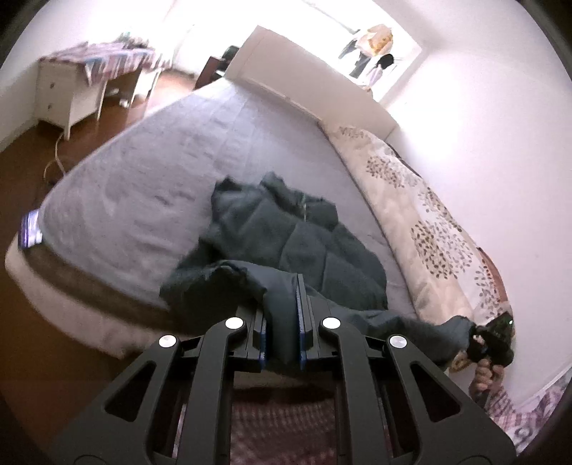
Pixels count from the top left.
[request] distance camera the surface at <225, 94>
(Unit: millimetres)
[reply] 1090
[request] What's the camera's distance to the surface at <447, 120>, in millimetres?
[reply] 1368
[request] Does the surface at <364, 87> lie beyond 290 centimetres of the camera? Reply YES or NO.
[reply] NO
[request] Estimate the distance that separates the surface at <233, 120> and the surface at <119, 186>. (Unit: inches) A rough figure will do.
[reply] 26
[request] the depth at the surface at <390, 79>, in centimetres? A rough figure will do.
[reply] 204
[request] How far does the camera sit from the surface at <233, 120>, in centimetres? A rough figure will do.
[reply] 85
